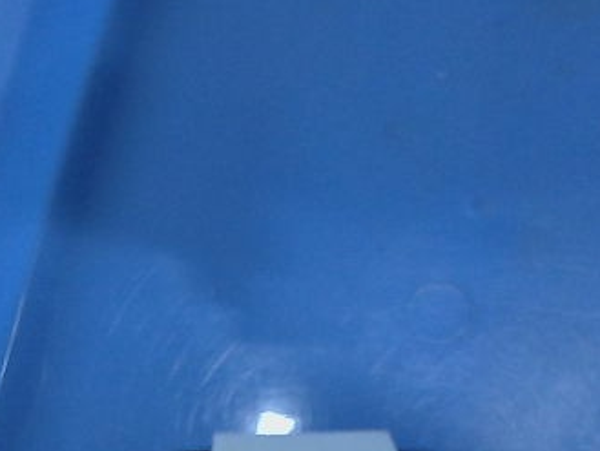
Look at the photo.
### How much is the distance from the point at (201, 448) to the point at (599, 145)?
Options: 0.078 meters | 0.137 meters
0.137 meters

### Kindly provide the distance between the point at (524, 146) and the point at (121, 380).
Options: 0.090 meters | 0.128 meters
0.128 meters

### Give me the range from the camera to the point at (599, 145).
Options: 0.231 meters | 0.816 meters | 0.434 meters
0.231 meters

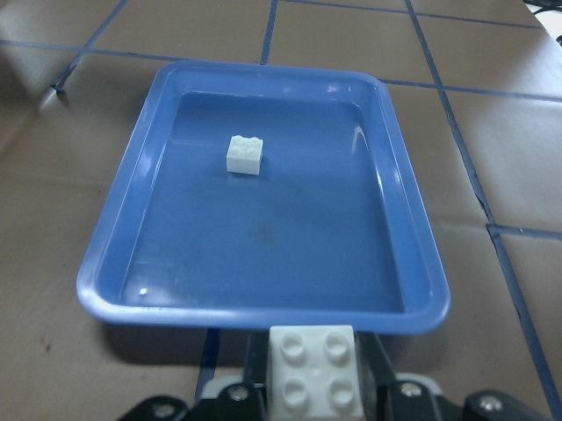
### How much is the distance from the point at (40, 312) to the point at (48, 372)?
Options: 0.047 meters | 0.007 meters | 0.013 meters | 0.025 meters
0.047 meters

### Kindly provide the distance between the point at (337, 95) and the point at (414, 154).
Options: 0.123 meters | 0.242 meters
0.123 meters

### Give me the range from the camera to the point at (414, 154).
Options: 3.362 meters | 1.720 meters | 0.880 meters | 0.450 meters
0.450 meters

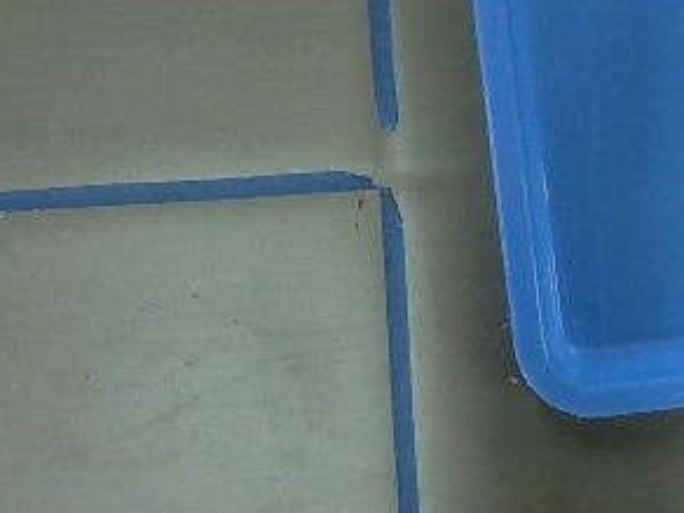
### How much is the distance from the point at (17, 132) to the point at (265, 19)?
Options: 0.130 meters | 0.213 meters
0.130 meters

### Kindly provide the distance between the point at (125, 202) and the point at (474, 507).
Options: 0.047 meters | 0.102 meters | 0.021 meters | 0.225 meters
0.225 meters

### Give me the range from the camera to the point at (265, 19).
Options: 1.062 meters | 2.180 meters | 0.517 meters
0.517 meters

